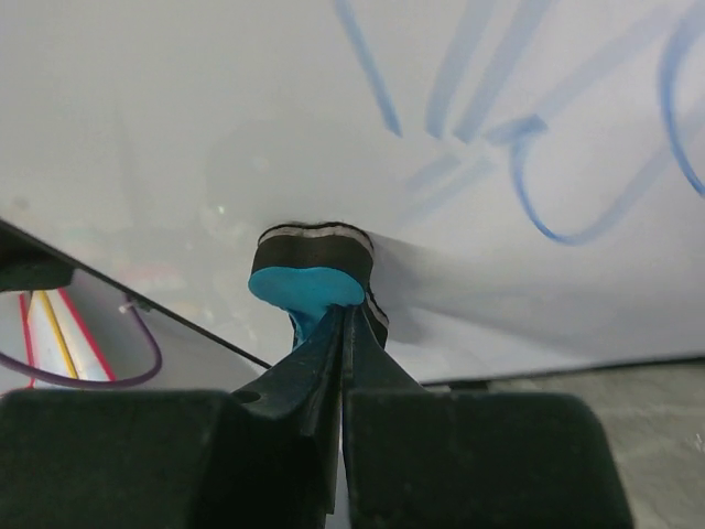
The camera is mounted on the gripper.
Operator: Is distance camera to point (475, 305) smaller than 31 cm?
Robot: Yes.
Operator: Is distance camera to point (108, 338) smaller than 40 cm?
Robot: No.
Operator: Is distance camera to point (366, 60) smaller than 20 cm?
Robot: Yes.
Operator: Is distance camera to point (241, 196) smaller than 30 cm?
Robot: Yes.
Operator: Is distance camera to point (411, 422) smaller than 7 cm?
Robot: Yes.
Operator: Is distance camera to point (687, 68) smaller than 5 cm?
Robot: No.
